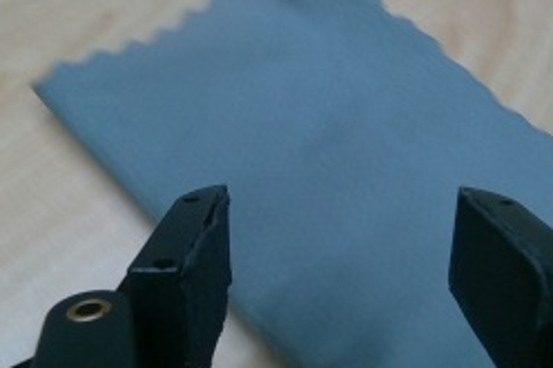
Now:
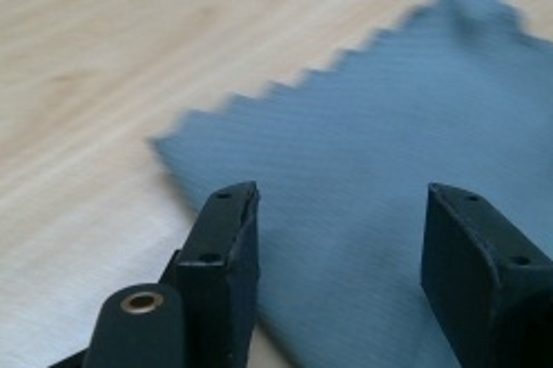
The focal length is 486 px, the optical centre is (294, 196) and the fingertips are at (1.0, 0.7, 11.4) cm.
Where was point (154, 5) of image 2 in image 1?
[62, 15]
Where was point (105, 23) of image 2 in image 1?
[22, 33]
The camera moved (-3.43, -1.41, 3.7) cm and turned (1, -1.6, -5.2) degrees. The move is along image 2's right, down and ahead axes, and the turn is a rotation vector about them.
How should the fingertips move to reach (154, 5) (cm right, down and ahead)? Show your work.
Same point in image 1: (62, 15)
Lens distortion: small
With the camera's turn undone = (62, 15) rotated by (-1, 1.6, 5.2) degrees = (96, 8)
Shift in x = 96 − 154 = -58 px
Pixels from centre = 96 − 294 = -198 px
Depth = (focal length × move right − pixels from centre × move ahead) / shift = (486 × (-3.43) − (-198) × 3.7) / (-58) = (-1666.98 − (-732.6)) / (-58) = -934.38 / (-58) = 16.1 cm
Right of the camera = (x − centre x) × depth / focal length = (154 − 294) × 16.1 / 486 = -4.6 cm
Down from the camera = (y − centre y) × depth / focal length = (5 − 196) × 16.1 / 486 = -6.3 cm
From the fingertips = (right, down, depth) − fingertips = (-4.6, -6.3, 16.1) − (1.0, 0.7, 11.4) = (-5.6, -7.0, 4.7) cm
Is that point where the fingertips would close? no
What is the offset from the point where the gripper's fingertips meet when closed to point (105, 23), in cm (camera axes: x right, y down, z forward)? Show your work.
Same point in image 1: (22, 33)
Lens distortion: small
With the camera's turn undone = (22, 33) rotated by (-1, 1.6, 5.2) degrees = (56, 22)
Shift in x = 56 − 105 = -49 px
Pixels from centre = 56 − 294 = -238 px
Depth = (focal length × move right − pixels from centre × move ahead) / shift = (486 × (-3.43) − (-238) × 3.7) / (-49) = (-1666.98 − (-880.6)) / (-49) = -786.38 / (-49) = 16.0 cm
Right of the camera = (x − centre x) × depth / focal length = (105 − 294) × 16.0 / 486 = -6.2 cm
Down from the camera = (y − centre y) × depth / focal length = (23 − 196) × 16.0 / 486 = -5.7 cm
From the fingertips = (right, down, depth) − fingertips = (-6.2, -5.7, 16.0) − (1.0, 0.7, 11.4) = (-7.2, -6.4, 4.6) cm
Is that point where the fingertips would close? no
